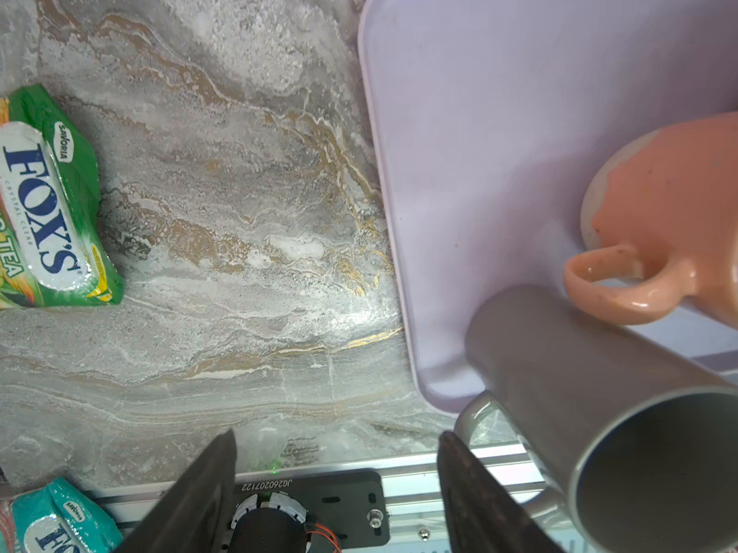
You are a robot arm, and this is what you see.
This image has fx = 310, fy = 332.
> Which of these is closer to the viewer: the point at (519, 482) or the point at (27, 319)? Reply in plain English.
I'd say the point at (27, 319).
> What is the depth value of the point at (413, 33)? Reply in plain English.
It's roughly 17.4 cm from the lens.
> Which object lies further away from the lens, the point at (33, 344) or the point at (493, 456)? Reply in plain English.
The point at (493, 456).
